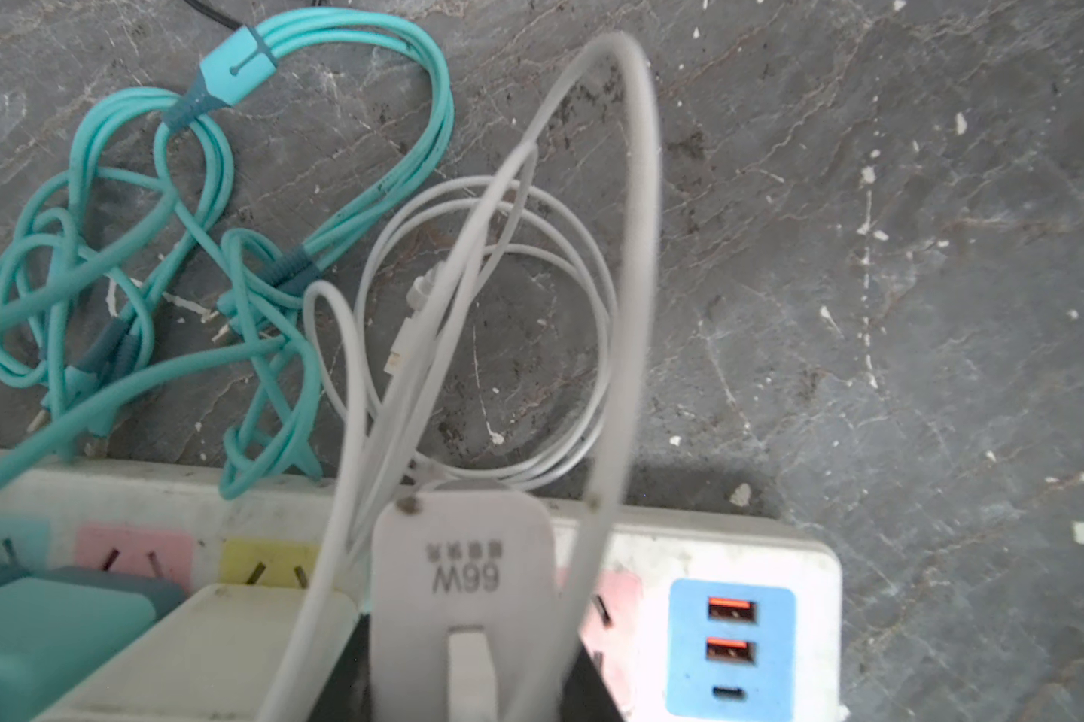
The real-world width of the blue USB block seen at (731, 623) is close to 34 mm.
